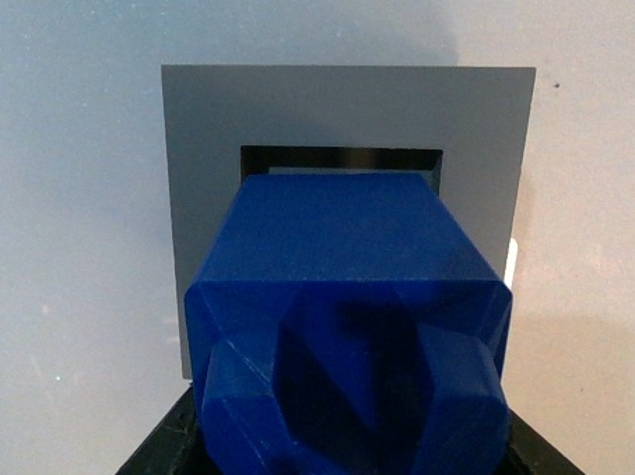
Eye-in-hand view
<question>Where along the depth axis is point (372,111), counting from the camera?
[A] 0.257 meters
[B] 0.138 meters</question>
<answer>[B] 0.138 meters</answer>
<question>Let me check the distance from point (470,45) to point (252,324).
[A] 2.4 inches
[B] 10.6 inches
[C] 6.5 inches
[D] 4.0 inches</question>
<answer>[C] 6.5 inches</answer>
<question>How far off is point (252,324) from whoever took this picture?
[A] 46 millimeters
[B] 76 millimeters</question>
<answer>[B] 76 millimeters</answer>
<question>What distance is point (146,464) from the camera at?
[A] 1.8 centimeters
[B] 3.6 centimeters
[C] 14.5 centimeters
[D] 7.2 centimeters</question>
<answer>[D] 7.2 centimeters</answer>
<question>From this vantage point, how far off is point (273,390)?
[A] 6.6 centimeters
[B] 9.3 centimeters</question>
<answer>[A] 6.6 centimeters</answer>
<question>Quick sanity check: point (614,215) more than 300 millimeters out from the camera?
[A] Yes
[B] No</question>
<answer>[B] No</answer>
